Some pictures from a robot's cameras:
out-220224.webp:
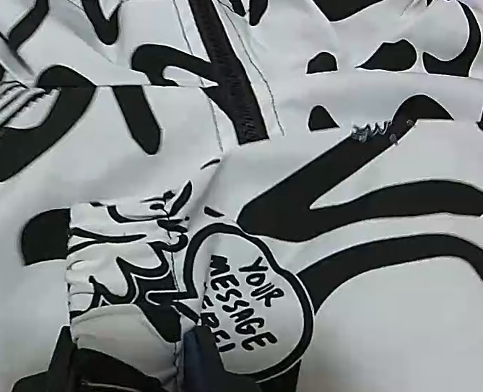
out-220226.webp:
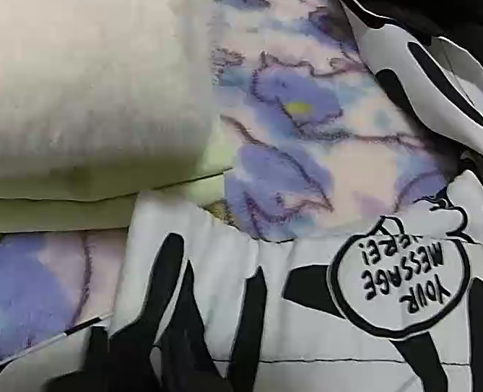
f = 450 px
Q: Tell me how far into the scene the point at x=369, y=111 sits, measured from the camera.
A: 8.4in
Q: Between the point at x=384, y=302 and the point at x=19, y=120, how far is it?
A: 4.3in
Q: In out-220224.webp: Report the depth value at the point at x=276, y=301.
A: 5.1in
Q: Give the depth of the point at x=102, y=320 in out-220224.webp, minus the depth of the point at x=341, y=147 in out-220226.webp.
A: -3.2in
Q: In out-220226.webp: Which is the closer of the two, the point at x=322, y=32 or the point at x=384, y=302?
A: the point at x=384, y=302
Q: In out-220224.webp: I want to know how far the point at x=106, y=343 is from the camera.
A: 4.3in
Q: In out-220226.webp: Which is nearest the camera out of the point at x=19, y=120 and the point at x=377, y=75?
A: the point at x=19, y=120
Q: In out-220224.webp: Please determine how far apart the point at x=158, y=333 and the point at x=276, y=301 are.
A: 1.4in
